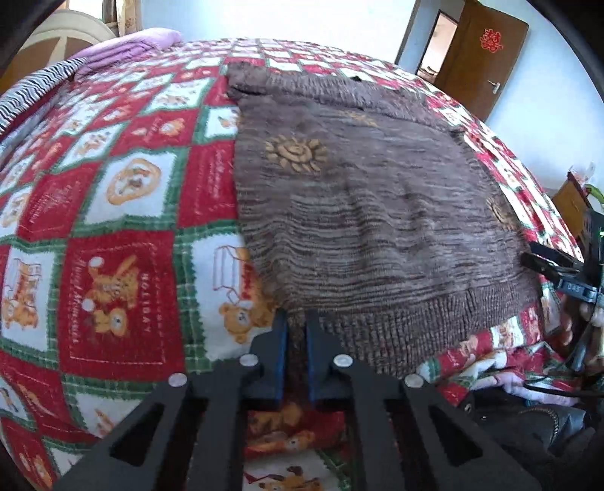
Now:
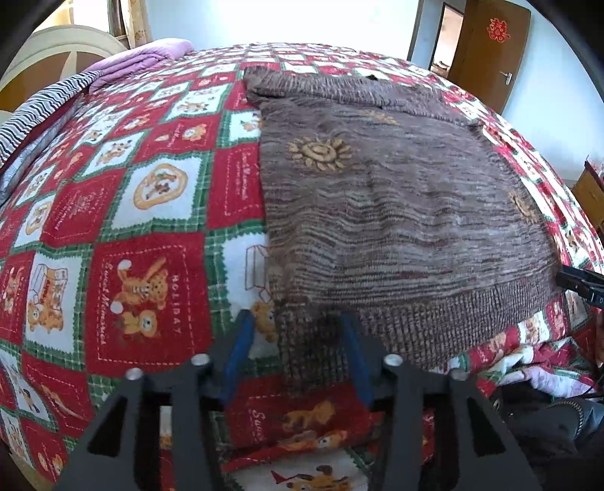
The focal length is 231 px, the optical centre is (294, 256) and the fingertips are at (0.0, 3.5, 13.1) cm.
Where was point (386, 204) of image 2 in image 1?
[363, 208]
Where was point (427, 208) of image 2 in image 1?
[402, 212]
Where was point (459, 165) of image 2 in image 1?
[438, 170]
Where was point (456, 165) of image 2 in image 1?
[435, 170]
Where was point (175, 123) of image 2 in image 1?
[153, 116]
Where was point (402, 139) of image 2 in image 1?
[381, 142]
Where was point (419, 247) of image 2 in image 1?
[397, 252]
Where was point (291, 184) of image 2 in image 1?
[265, 184]
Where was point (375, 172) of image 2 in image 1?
[351, 174]
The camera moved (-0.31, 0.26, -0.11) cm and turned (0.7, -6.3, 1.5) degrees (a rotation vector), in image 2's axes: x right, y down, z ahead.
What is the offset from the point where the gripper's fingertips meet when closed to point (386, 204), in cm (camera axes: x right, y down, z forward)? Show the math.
In image 1: (363, 208)
Lens distortion: small
With the camera's turn undone = (363, 208) rotated by (-0.7, 6.3, -1.5) degrees = (390, 207)
Shift in x = 390 - 386 = 4 px, too small to triangulate
Estimated depth ≈ 15.2 cm
Right of the camera ≈ 6.5 cm
Down from the camera ≈ -3.7 cm
Offset = (right, down, depth) - fingertips = (6.5, -3.7, 15.2) - (0.0, 3.5, 13.1) = (6.5, -7.2, 2.1) cm
Between the fingers? no
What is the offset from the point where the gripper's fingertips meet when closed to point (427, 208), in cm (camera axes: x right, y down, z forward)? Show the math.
In image 1: (402, 212)
Lens distortion: too large to triangulate
Estimated depth ≈ 15.8 cm
Right of the camera ≈ 10.4 cm
Down from the camera ≈ -3.8 cm
Offset = (right, down, depth) - fingertips = (10.4, -3.8, 15.8) - (0.0, 3.5, 13.1) = (10.4, -7.3, 2.7) cm
Between the fingers? no
